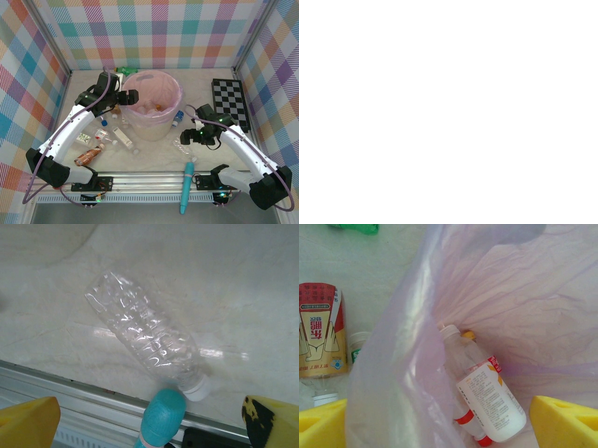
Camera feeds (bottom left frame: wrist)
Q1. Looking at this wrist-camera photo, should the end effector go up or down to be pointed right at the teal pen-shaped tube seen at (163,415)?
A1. Down

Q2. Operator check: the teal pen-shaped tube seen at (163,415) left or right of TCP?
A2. Right

